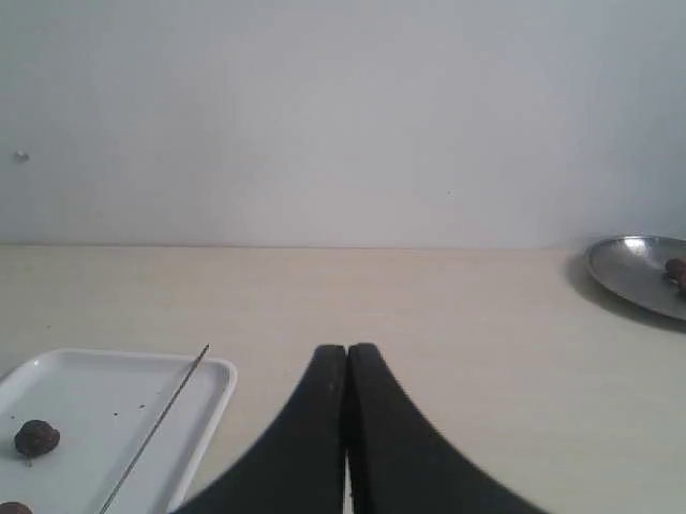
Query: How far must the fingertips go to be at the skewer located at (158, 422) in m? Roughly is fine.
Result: 0.33m
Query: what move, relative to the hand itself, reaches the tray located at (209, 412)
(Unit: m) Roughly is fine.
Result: 0.10m left, 0.20m down and 0.24m forward
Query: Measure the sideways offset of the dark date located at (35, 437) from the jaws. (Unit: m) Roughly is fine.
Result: 0.21m left
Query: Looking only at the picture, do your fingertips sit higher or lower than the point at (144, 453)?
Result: higher
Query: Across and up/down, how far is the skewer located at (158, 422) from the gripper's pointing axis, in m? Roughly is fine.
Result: 0.14m left and 0.20m down
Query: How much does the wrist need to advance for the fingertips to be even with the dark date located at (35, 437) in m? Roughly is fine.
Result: 0.20m
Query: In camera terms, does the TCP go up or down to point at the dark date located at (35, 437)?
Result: down
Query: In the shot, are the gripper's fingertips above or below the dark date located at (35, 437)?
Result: above
